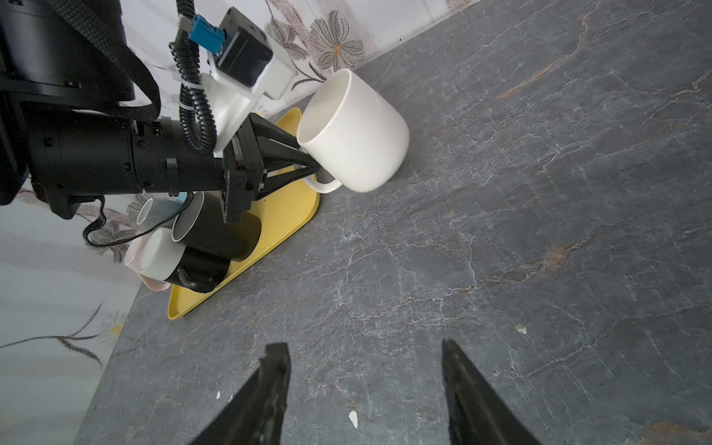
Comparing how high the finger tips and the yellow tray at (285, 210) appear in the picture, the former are lower.
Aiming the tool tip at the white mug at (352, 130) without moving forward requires 0.8 cm to the left and 4.8 cm up.
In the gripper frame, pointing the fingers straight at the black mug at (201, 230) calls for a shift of 22.6 cm to the left and 9.2 cm down.
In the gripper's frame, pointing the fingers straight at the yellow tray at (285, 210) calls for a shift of 12.3 cm to the left and 9.2 cm down.
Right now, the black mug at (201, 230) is 34.8 cm from the gripper tips.
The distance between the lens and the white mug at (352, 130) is 22.4 cm.
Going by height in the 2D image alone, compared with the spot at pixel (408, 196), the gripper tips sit lower.
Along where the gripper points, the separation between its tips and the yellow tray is 30.5 cm.
